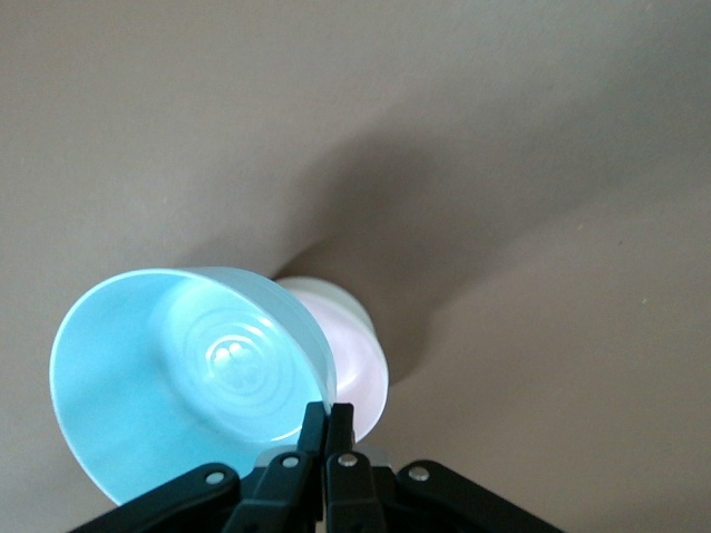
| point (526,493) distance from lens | 345 mm. |
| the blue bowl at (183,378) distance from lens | 209 mm. |
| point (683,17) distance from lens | 215 mm. |
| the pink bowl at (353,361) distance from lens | 279 mm. |
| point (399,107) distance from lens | 250 mm. |
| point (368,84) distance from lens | 247 mm. |
